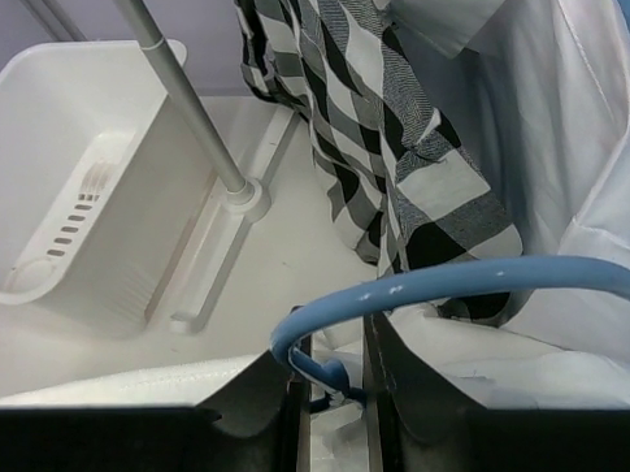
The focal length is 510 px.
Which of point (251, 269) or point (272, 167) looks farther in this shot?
point (272, 167)

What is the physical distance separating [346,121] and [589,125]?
0.197 metres

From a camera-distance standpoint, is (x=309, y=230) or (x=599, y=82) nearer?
(x=599, y=82)

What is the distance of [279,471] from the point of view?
6.0cm

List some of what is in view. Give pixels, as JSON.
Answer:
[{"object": "thin light blue wire hanger", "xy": [472, 277]}]

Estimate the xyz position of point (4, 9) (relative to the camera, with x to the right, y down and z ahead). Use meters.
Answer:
(-0.425, -0.309, 0.729)

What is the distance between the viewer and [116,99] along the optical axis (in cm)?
72.6

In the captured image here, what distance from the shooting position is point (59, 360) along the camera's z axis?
0.621 m

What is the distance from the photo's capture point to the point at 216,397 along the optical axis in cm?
8.4

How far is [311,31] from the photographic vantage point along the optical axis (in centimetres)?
33.9

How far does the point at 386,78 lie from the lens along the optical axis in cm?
24.5

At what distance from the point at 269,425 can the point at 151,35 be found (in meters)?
0.447

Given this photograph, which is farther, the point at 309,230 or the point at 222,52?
the point at 222,52

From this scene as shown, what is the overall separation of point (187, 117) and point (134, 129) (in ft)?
0.915

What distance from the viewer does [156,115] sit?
0.547 m

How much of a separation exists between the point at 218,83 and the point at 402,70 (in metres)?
0.638

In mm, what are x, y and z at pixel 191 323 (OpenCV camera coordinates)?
(-136, 97, 571)

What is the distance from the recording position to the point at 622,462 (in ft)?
0.099
